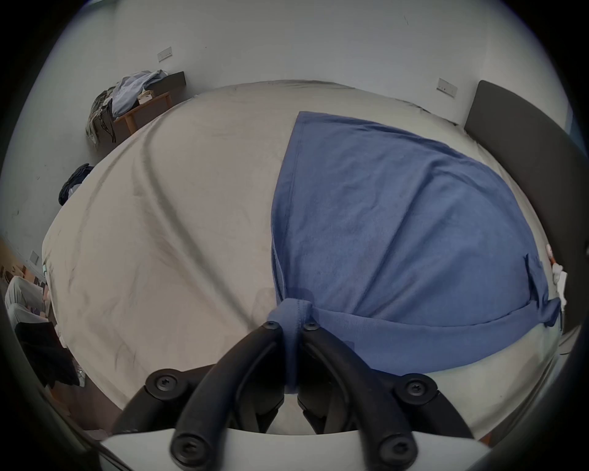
Of pixel 252,225 and pixel 275,305, which lies nearer to the camera?
(A) pixel 252,225
(B) pixel 275,305

B

Of pixel 291,358 and pixel 443,169, which lies nearer to the camera?
(A) pixel 291,358
(B) pixel 443,169

A

Of pixel 265,301 and pixel 298,314, which lies nearer to the camera?
(A) pixel 298,314
(B) pixel 265,301

A

How far is pixel 291,358 from pixel 275,305?
(A) 2.2 centimeters
(B) 4.7 centimeters
(C) 1.1 centimeters

B

Where along the depth axis is pixel 159,336, counting from the camera?
(A) 10.1 centimeters
(B) 47.5 centimeters
(C) 21.9 centimeters

A

